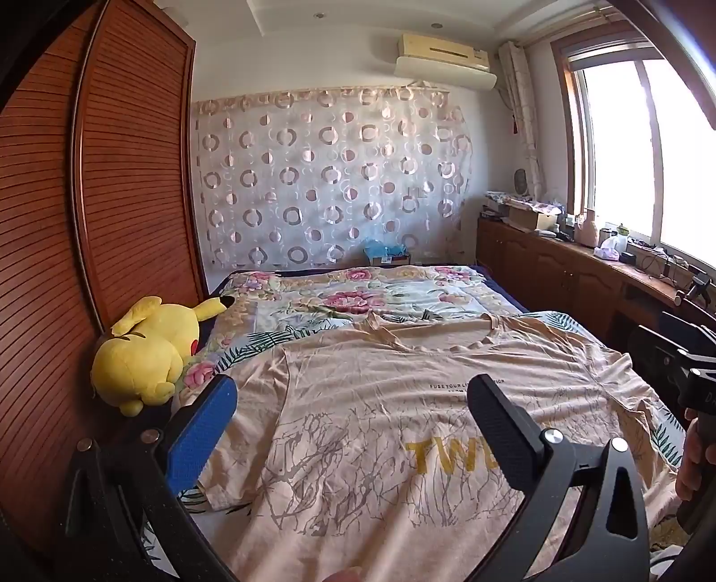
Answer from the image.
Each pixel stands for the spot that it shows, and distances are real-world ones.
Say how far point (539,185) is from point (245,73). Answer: 2.56 m
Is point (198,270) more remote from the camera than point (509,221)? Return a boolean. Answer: false
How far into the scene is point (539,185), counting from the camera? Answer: 1.72 m
